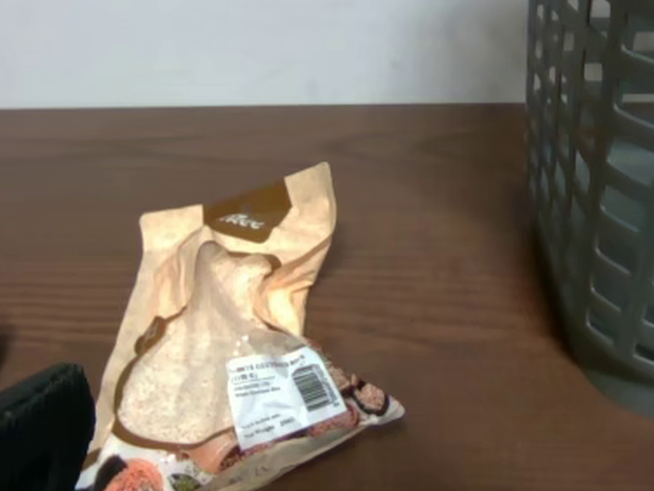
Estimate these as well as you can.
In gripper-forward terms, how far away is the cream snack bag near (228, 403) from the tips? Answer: approximately 4.6 in
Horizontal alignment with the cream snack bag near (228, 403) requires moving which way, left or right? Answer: left
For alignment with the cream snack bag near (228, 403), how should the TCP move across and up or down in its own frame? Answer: left 2.3 in, down 4.9 in
